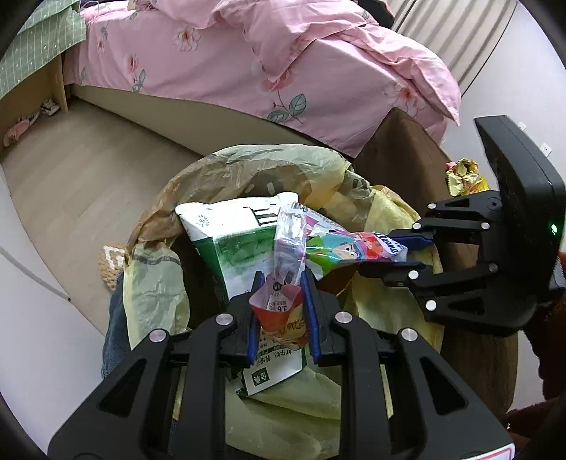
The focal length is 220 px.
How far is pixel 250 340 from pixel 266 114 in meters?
0.581

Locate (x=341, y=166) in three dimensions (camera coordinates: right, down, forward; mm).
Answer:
(54, -53, 181)

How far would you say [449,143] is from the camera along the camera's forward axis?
1.392m

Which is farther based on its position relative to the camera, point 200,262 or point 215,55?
point 215,55

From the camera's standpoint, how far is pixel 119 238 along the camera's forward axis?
0.537 metres

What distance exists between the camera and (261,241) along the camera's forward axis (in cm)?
12.8

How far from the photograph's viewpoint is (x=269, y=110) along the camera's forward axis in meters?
0.527

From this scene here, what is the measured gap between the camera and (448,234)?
5.31 inches

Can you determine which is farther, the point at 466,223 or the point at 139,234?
the point at 466,223

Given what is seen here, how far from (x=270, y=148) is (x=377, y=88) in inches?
16.29

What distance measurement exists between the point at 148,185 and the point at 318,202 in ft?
2.289

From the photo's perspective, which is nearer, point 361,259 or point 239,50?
point 361,259

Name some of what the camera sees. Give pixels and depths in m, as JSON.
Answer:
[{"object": "red snack wrapper", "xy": [279, 308], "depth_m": 0.093}, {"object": "green-and-white milk carton", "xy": [226, 241], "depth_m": 0.118}, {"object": "yellow bag", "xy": [156, 290], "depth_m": 0.085}]

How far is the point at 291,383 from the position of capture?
0.479 feet

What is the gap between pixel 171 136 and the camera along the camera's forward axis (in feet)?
2.377

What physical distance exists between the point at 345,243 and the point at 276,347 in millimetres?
92

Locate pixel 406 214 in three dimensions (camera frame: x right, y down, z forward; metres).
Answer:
(0.121, -0.011, 0.182)

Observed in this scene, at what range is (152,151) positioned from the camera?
2.383ft
